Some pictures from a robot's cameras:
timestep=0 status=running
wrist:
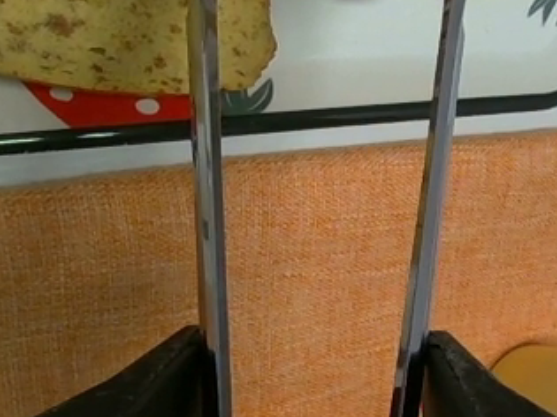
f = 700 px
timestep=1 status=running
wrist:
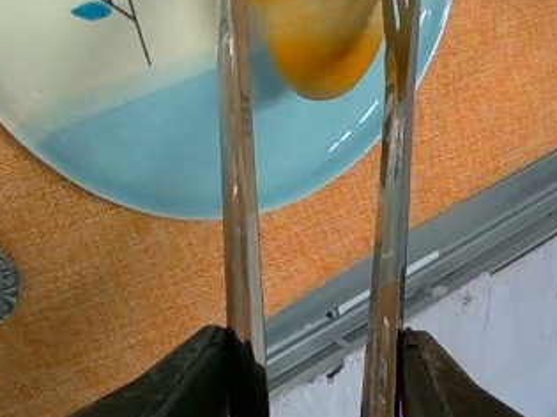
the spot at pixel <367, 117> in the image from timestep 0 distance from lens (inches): 10
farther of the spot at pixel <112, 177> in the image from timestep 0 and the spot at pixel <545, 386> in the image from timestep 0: spot at pixel <545, 386> in the image from timestep 0
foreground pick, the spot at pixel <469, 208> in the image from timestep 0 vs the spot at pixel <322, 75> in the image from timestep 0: spot at pixel <322, 75> in the image from timestep 0
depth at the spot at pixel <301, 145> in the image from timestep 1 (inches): 12
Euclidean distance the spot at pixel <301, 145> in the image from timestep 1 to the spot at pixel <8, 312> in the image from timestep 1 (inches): 5
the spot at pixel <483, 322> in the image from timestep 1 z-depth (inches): 17
